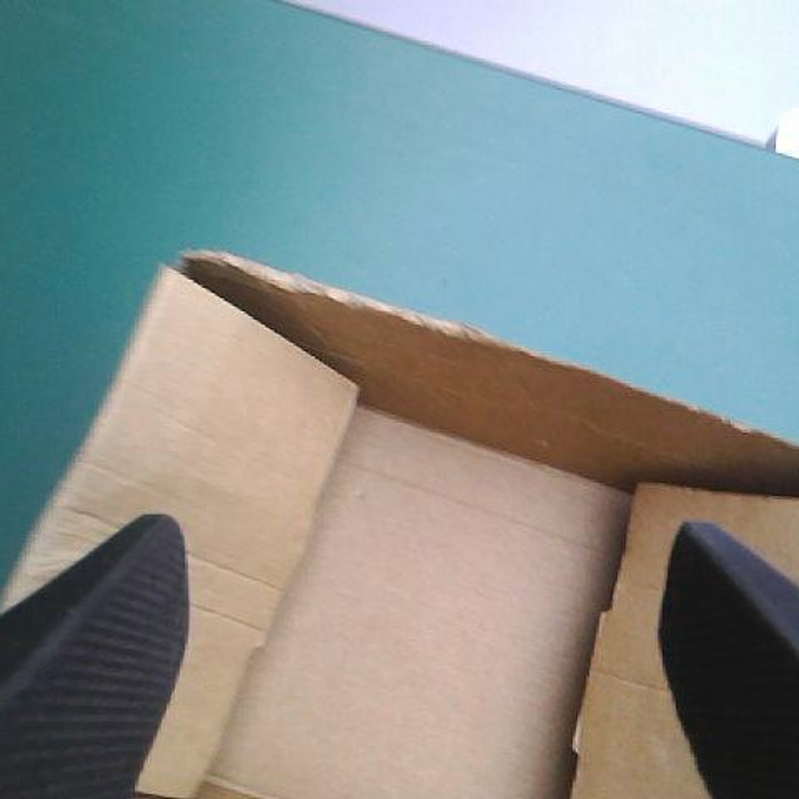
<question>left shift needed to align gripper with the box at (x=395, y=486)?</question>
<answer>yes</answer>
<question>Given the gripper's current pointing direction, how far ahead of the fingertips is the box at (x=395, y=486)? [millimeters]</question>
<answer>257</answer>
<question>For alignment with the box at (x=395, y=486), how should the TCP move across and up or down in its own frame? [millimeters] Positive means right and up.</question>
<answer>(-13, -130)</answer>
